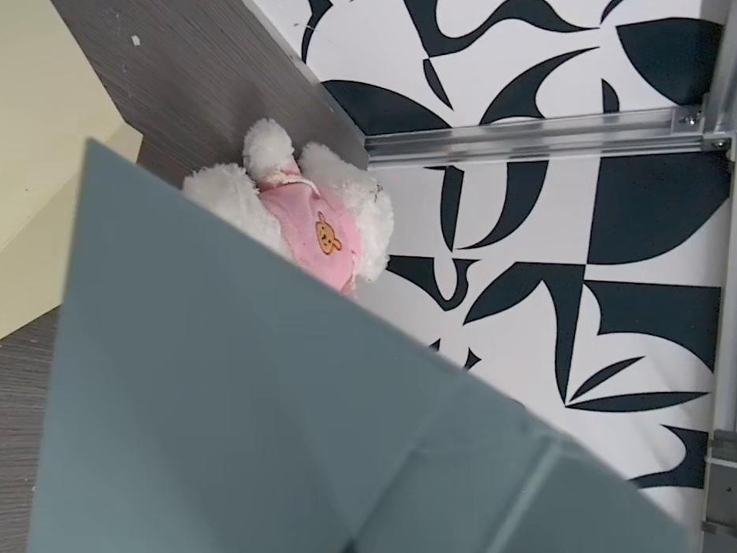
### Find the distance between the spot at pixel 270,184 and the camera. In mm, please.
Looks like 492 mm.

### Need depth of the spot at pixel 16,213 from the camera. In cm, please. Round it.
Somewhere near 32 cm.

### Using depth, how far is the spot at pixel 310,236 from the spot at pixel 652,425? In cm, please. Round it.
It comes to 43 cm.

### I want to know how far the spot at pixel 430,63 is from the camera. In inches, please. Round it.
Maybe 25 in.

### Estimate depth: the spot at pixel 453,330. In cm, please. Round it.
It's about 73 cm away.

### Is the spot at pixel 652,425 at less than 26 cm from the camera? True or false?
false

